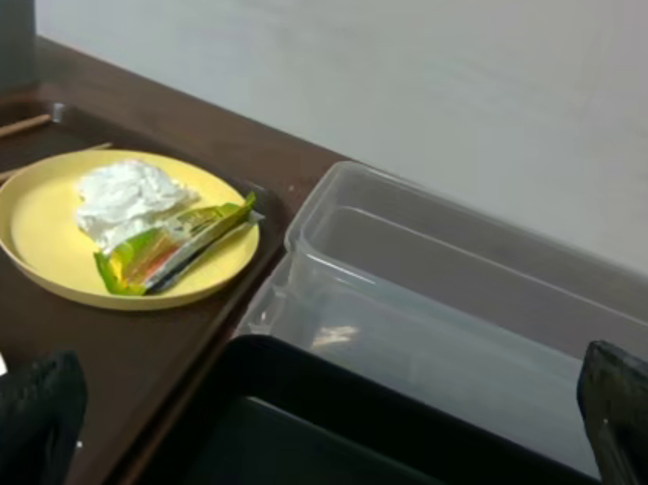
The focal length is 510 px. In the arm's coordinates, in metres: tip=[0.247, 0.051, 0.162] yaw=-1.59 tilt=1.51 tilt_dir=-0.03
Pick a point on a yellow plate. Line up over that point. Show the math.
Yellow plate: at (48, 247)
Going straight down, the gripper lands: below the image
Offset right in the image ≈ -0.152 m
Offset up in the image ≈ 0.217 m
Image right, in the arm's axes = (cos(yaw), sin(yaw)) = (cos(-1.59), sin(-1.59)) = (-0.019, -1.000)
Image up, in the arm's axes = (-sin(yaw), cos(yaw)) = (1.000, -0.019)
Move = offset right × image right + offset up × image up = -0.152 × (-0.019, -1.000) + 0.217 × (1.000, -0.019) = (0.220, 0.148) m
Goal = tip + move = (0.247, 0.051) + (0.220, 0.148) = (0.467, 0.199) m
Length of the move = √(0.220² + 0.148²) = 0.265 m
Lined up before moving (within 0.02 m)? 0.265 ≥ 0.02, so no
